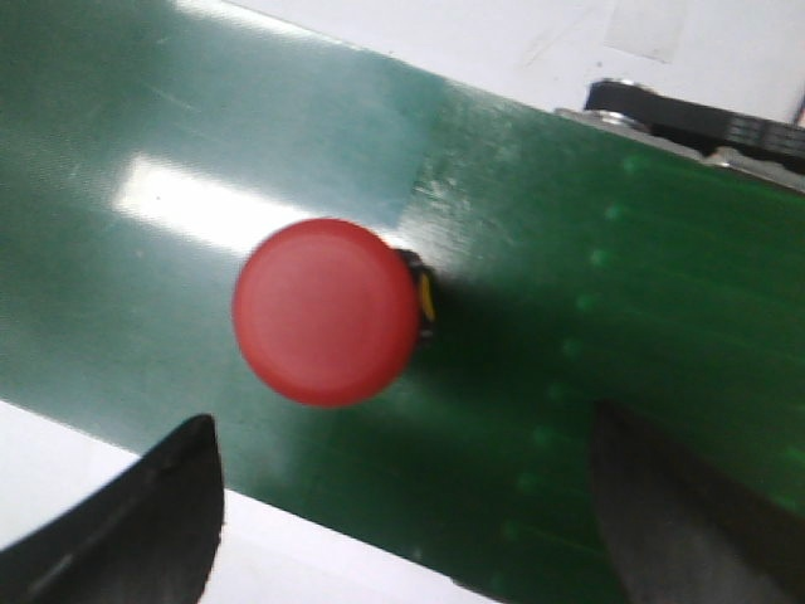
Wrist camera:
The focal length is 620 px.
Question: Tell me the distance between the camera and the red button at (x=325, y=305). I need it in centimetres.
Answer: Maybe 11.2 centimetres.

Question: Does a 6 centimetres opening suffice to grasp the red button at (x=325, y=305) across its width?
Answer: Yes.

